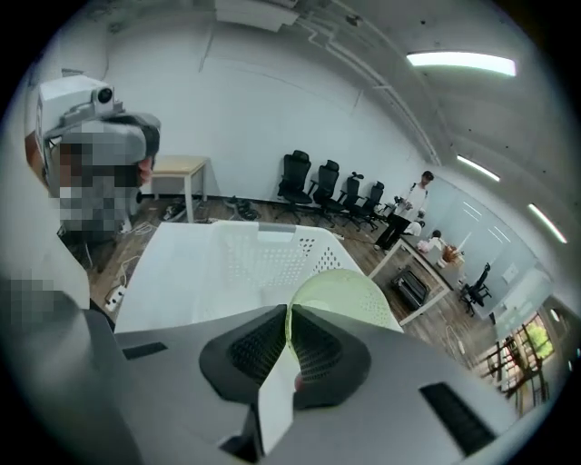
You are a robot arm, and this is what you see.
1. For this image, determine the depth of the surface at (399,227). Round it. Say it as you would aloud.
two hundred twenty-seven centimetres
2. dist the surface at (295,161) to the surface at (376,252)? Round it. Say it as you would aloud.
two hundred thirty-one centimetres
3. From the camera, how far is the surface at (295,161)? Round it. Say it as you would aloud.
two hundred eleven centimetres
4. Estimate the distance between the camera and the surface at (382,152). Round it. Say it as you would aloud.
two hundred forty-nine centimetres
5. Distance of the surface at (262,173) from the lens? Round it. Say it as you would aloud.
two hundred nineteen centimetres
